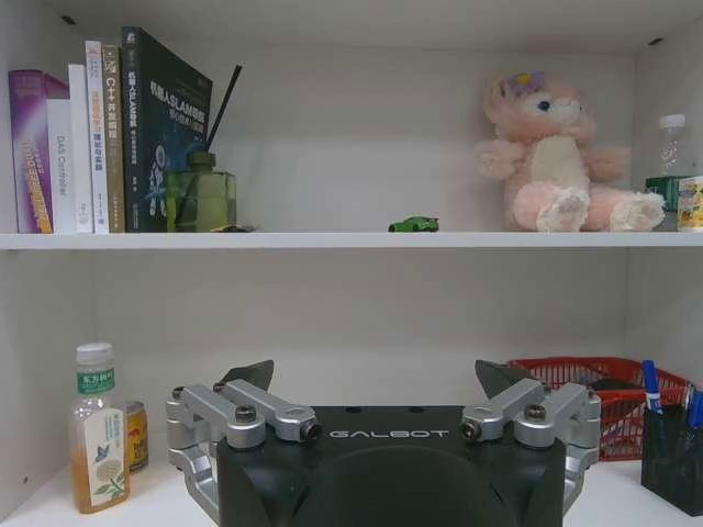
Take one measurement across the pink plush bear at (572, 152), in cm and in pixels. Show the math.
Actual size ≈ 24.5 cm
Endpoints: (477, 152), (628, 152)
Size in pixels = 628 - 477 = 151 px
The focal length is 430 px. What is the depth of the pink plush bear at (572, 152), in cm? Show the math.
Distance from the camera = focal length · actual size / size in pixels = 430 · 24.5 / 151 = 69.8 cm
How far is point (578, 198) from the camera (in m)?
0.566
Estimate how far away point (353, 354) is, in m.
0.782
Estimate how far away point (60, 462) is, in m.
0.642
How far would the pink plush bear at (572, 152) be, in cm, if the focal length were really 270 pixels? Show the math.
Distance from the camera = focal length · actual size / size in pixels = 270 · 24.5 / 151 = 43.8 cm
